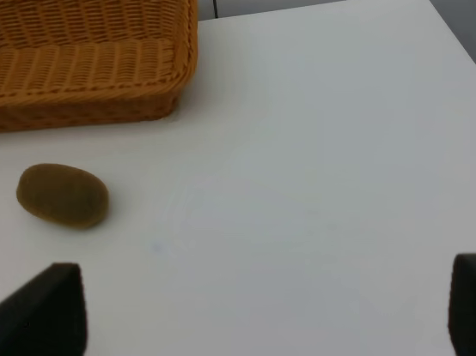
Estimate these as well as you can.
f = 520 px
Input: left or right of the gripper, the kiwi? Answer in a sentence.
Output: The side of the gripper that the kiwi is on is the left.
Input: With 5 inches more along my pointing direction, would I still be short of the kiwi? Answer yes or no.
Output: Yes.
